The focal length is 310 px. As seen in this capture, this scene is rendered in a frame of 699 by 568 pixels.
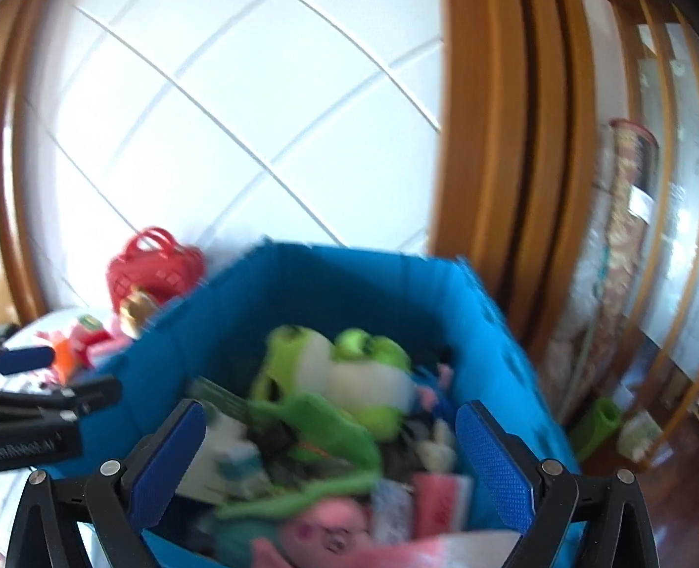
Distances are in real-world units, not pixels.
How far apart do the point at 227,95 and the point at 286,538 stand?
915mm

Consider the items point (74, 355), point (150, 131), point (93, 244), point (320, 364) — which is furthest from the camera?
point (93, 244)

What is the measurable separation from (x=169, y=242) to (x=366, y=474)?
28.82 inches

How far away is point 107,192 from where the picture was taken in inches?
28.17

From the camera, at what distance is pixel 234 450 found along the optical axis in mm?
274

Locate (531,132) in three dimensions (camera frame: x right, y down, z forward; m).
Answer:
(0.474, -0.403, 0.621)

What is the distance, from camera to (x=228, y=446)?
28.4 centimetres

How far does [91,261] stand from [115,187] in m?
0.30

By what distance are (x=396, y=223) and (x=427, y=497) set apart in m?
0.71

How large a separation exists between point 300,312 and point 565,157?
0.83 meters

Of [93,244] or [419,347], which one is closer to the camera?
[419,347]

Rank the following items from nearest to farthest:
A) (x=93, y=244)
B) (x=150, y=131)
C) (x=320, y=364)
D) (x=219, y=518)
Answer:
(x=219, y=518) < (x=320, y=364) < (x=150, y=131) < (x=93, y=244)

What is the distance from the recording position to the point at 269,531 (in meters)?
0.20

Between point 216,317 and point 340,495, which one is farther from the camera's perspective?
point 216,317

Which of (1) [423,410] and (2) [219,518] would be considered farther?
(1) [423,410]

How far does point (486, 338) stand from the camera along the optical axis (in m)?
0.35

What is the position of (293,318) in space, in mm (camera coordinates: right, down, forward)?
(-121, 74, 644)

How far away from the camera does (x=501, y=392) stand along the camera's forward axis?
27.0 cm

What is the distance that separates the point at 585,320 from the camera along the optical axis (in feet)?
2.54

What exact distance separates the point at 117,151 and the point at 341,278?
2.638 ft

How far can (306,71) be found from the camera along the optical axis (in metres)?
0.66

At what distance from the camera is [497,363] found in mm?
298

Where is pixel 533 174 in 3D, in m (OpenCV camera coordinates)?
(0.481, -0.296, 0.658)
